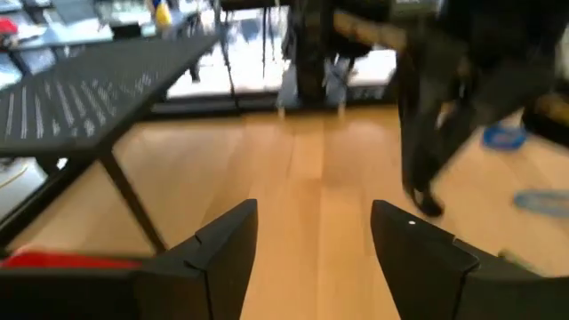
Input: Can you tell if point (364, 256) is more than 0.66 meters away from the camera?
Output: no
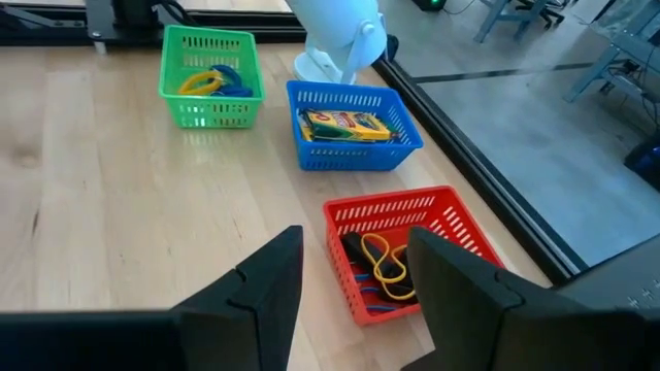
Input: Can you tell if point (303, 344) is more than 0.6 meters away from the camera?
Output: no
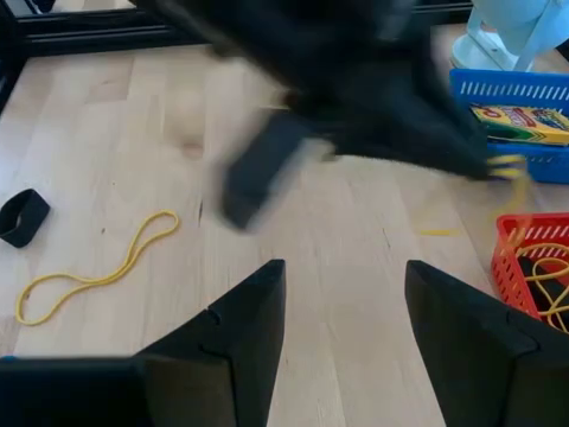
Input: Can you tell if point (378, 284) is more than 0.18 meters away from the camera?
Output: yes
